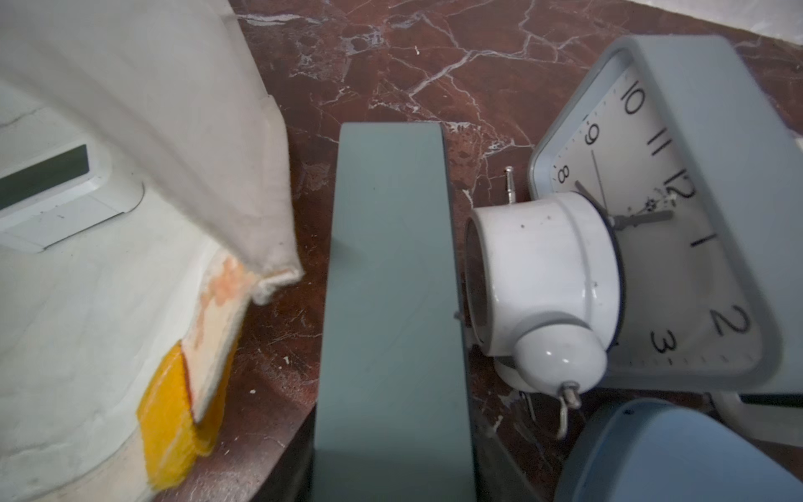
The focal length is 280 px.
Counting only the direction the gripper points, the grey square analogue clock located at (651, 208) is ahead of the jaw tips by 6.0 cm.
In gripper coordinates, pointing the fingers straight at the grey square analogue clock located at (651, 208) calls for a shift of 11.6 cm to the right and 4.8 cm up.
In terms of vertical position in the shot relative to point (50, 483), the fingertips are further up.
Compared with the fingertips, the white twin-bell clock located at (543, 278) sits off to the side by 6.2 cm to the right.
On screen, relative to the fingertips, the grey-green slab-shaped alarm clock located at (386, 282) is higher.
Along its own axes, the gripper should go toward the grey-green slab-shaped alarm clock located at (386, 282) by 0.2 cm to the left and 4.2 cm up.
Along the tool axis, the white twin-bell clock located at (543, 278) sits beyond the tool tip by 3.8 cm.
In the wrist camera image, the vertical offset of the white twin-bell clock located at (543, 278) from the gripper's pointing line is 2.7 cm up.
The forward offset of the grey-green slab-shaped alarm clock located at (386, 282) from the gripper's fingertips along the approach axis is 1.1 cm.
